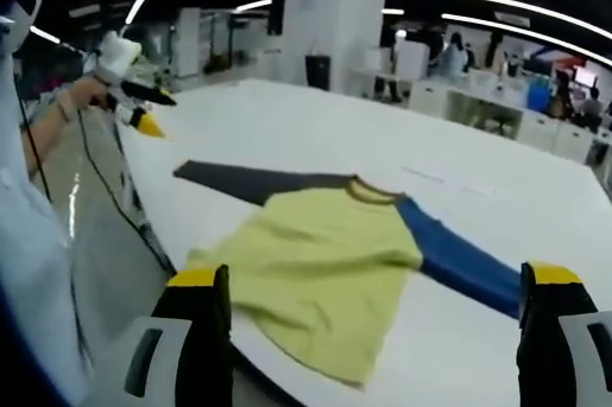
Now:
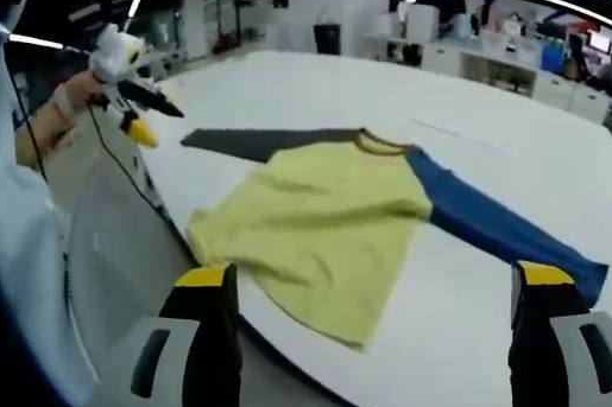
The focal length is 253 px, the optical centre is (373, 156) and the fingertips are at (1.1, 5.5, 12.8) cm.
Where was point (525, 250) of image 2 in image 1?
[511, 297]
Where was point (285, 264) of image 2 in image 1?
[285, 309]
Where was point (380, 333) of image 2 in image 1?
[377, 373]
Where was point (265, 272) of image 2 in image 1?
[266, 317]
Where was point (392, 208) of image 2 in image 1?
[385, 258]
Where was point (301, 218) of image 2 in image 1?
[299, 266]
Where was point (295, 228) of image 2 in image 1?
[293, 275]
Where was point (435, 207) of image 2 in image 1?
[425, 257]
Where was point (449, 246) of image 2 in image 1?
[440, 295]
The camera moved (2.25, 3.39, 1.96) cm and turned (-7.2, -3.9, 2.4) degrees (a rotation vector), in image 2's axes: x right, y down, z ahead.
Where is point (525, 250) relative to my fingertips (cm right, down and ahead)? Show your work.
In image 1: (511, 297)
Lens distortion: too large to triangulate
Depth ≈ 28.8 cm
Right of the camera ≈ 21.3 cm
Down from the camera ≈ 13.2 cm
From the fingertips = (right, down, depth) - fingertips = (21.3, 13.2, 28.8) - (1.1, 5.5, 12.8) = (20.2, 7.7, 16.0) cm
Would the fingertips close on that exact spot? no
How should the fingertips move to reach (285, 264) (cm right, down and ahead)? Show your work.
In image 1: (285, 309)
Lens distortion: too large to triangulate
Depth ≈ 27.3 cm
Right of the camera ≈ -10.6 cm
Down from the camera ≈ 13.0 cm
From the fingertips = (right, down, depth) - fingertips = (-10.6, 13.0, 27.3) - (1.1, 5.5, 12.8) = (-11.7, 7.5, 14.5) cm
Would the fingertips close on that exact spot? no
